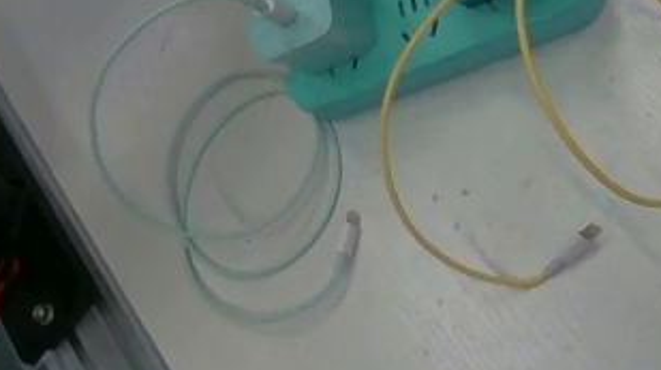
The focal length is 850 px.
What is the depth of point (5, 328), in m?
0.53
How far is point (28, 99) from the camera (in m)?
0.57
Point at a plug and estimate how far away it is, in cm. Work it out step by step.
Pixel: (311, 24)
Edges: (258, 53), (363, 0)
Span in the image = √((363 - 258)² + (53 - 0)²) = 118 px
Real span ≈ 5.5 cm
Distance from the camera = focal length · real span / span in the image = 850 · 5.5 / 118 = 39.6 cm
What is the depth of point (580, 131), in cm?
36.6
